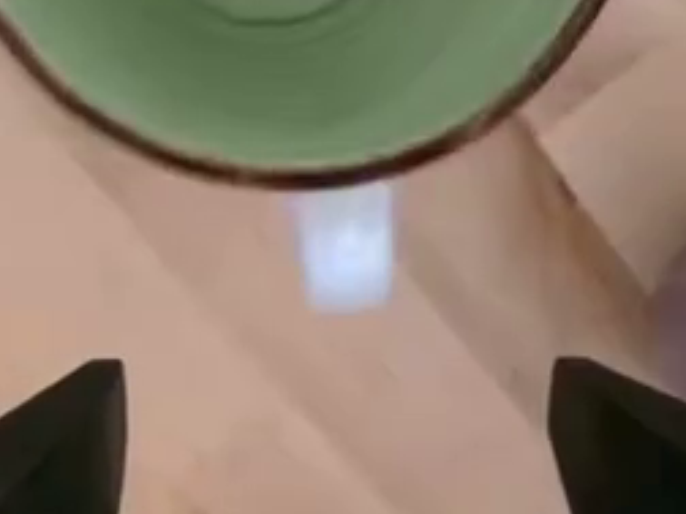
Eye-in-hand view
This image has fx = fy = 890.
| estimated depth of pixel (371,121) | 124 mm |
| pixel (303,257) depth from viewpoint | 230 mm |
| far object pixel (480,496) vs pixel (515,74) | Pixel (480,496) |
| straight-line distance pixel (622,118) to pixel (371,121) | 123 mm |
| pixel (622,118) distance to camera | 227 mm |
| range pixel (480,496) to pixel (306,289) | 80 mm |
